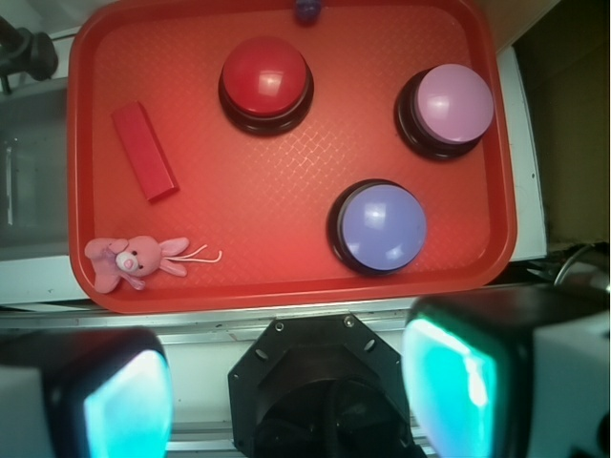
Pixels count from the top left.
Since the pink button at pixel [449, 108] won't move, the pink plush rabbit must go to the right in the image to meet it.
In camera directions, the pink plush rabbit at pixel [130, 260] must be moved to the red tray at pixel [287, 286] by 5.1 inches right, 1.0 inches down and 1.1 inches forward.
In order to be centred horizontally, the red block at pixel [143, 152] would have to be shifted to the right.
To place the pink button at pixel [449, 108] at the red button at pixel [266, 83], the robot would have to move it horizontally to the left in the image.
